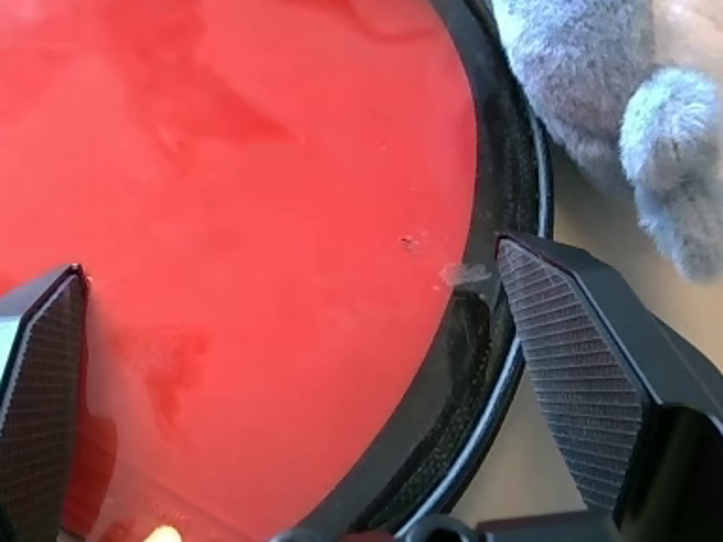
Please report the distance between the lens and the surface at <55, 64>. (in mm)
142 millimetres
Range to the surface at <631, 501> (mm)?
92 millimetres
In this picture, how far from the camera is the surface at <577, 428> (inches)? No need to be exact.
4 inches
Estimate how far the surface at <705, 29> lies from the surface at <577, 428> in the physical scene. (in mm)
77 millimetres
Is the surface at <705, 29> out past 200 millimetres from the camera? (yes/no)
No
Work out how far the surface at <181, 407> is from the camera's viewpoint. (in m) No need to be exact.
0.13 metres
